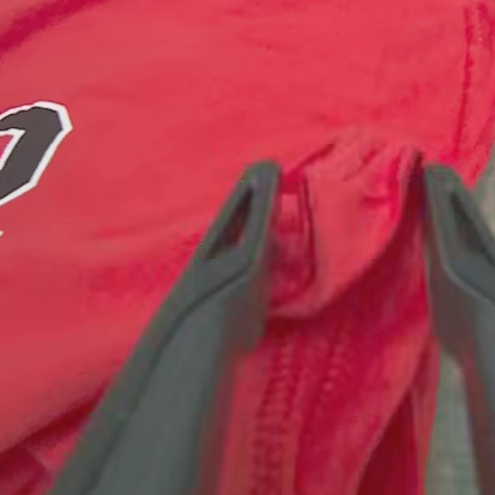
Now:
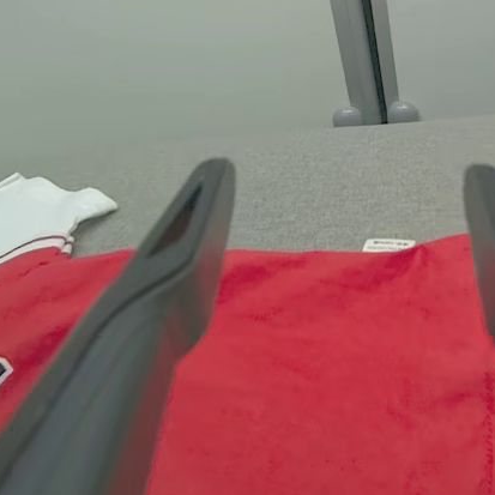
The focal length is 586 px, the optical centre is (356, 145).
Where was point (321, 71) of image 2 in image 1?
out of view
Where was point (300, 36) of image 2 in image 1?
out of view
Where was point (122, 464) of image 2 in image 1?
on the gripper
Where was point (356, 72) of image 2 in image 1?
out of view
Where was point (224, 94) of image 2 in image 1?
out of view
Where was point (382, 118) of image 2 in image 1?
out of view
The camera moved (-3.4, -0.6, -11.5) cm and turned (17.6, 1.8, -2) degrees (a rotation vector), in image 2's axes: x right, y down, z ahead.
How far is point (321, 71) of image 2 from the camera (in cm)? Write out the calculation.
Same point in image 1: out of view, so can't triangulate
Depth ≈ 72.5 cm
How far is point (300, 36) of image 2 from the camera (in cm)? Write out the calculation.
Same point in image 1: out of view, so can't triangulate
Depth ≈ 70.6 cm
